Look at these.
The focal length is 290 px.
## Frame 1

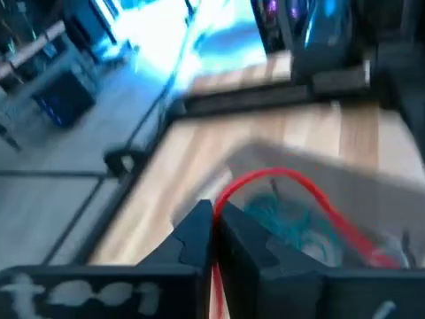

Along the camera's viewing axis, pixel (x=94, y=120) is 3.0 metres out.
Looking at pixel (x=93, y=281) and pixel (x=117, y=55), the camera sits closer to pixel (x=93, y=281).
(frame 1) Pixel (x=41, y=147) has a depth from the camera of 3.1 metres.
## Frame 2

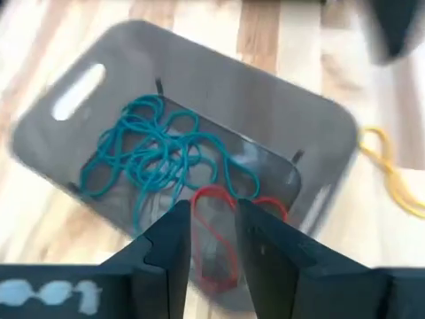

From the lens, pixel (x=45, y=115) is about 0.2 metres away.
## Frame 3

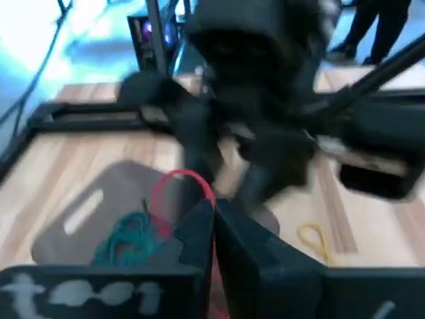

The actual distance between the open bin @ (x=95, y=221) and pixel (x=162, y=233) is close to 0.1 metres.
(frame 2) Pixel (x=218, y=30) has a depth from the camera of 0.3 metres.
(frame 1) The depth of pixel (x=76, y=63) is 3.4 metres.
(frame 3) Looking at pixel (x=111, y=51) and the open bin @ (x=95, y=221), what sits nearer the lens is the open bin @ (x=95, y=221).
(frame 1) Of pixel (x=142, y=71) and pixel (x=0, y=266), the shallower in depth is pixel (x=0, y=266).
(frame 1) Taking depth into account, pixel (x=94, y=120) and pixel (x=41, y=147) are 0.7 metres apart.
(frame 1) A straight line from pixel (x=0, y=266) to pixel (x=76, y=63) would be 2.5 metres long.
